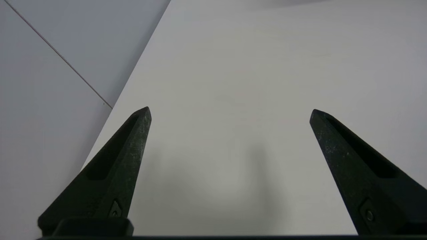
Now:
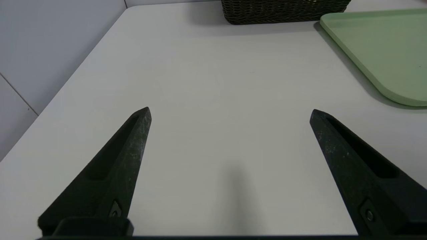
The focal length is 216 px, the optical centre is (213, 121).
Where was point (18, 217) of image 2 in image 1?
hidden
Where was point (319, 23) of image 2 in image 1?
out of view
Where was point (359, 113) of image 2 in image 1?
out of view
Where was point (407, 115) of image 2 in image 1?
out of view
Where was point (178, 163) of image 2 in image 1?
[242, 168]
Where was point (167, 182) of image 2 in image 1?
[231, 189]
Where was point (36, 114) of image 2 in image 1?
[110, 107]
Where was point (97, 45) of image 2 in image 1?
[155, 29]
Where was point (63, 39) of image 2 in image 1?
[125, 29]
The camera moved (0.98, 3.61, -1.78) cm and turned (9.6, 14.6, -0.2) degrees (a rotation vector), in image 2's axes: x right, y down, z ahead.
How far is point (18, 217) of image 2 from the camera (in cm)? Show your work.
In image 1: hidden, so can't triangulate
Estimated depth ≈ 17.9 cm
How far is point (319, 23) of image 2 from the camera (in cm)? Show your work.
In image 1: out of view, so can't triangulate
Estimated depth ≈ 42.0 cm
